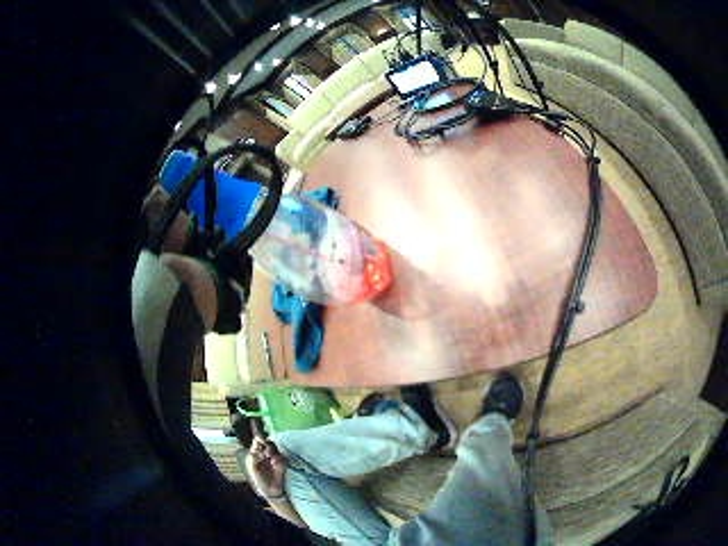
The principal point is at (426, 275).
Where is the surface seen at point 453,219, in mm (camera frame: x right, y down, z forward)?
(27, -57, 184)

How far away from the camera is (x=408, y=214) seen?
0.709 ft

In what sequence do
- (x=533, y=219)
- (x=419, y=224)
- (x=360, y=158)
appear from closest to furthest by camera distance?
1. (x=533, y=219)
2. (x=419, y=224)
3. (x=360, y=158)

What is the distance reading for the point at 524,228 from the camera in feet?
0.481

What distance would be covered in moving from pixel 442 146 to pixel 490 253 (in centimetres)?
18.7

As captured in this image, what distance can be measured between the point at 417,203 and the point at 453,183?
0.165 ft

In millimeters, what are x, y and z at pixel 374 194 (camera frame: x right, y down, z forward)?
(-81, -124, 263)

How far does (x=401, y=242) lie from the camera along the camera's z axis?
0.207m

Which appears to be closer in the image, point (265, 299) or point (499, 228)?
point (499, 228)

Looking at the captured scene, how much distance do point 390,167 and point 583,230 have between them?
282mm

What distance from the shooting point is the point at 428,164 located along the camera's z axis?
9.08 inches

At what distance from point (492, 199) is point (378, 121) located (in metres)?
0.411

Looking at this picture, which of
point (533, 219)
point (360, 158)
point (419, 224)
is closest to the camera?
point (533, 219)

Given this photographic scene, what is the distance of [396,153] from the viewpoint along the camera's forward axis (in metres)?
0.276

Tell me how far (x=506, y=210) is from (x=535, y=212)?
1.13 inches

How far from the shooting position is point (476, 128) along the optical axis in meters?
0.211

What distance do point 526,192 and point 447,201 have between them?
86 mm

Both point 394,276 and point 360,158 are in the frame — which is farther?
point 360,158

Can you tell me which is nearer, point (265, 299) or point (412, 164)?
point (412, 164)

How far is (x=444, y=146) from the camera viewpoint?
0.749 ft

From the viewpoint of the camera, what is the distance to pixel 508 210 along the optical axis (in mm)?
159

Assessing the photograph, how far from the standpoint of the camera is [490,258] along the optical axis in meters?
0.155

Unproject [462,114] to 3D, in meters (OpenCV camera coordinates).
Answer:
(0.051, -0.226, 0.194)
